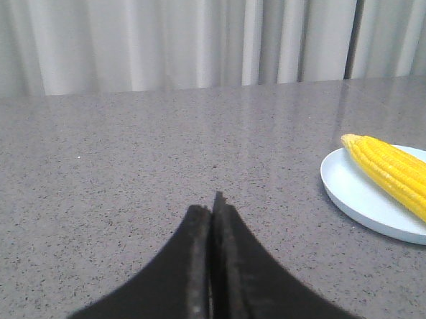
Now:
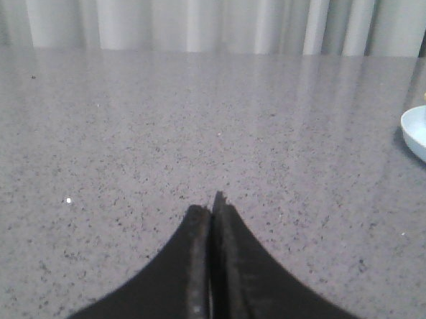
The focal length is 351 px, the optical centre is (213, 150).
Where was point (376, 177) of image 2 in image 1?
[301, 228]
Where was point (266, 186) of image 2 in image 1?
hidden
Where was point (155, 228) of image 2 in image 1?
hidden
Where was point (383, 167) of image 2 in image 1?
[307, 216]
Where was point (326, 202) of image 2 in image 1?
hidden
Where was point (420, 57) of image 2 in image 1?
[345, 78]
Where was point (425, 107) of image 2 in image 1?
[342, 149]
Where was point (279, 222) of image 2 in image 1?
hidden
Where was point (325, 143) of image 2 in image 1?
[259, 194]
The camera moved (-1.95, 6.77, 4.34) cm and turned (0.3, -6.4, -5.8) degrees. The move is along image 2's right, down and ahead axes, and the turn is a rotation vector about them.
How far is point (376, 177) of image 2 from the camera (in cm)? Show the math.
Match in image 1: (301, 228)
Lens distortion: small
With the camera's turn undone = (301, 228) rotated by (-0.3, 6.4, 5.8) degrees = (335, 243)
Shift in y = 243 − 177 = 66 px
Pixels from centre = 243 − 150 = 93 px
Depth = (focal length × move down − pixels from centre × move ahead) ÷ shift = (351 × 6.77 − 93 × 4.34) ÷ 66 = (2376.27 − 403.62) ÷ 66 = 1972.65 ÷ 66 = 29.9 cm
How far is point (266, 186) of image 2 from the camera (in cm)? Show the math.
Match in image 1: hidden, so can't triangulate
Depth ≈ 28.2 cm
